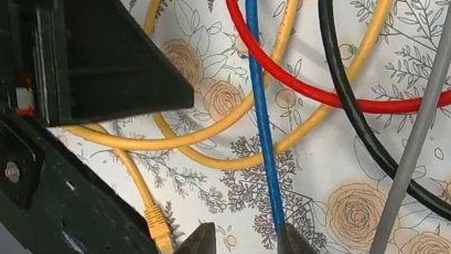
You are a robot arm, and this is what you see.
The distance from the fingertips to the yellow plug is 7 inches.
